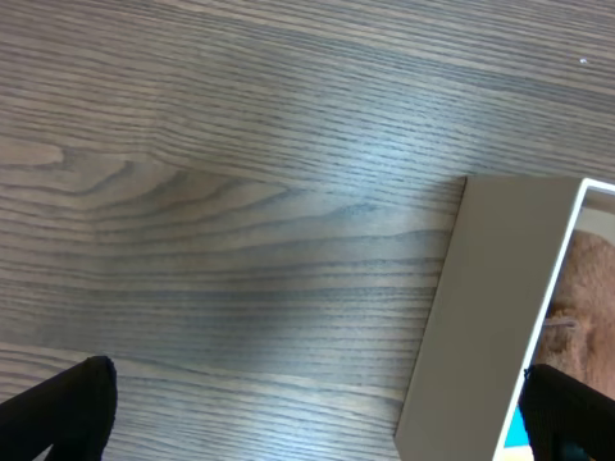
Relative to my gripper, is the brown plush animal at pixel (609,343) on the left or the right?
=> Right
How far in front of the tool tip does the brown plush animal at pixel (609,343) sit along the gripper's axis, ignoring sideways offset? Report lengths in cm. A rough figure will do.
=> Approximately 6 centimetres
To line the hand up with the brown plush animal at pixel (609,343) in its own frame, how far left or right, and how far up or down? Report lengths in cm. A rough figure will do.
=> Right: 12 centimetres, down: 4 centimetres
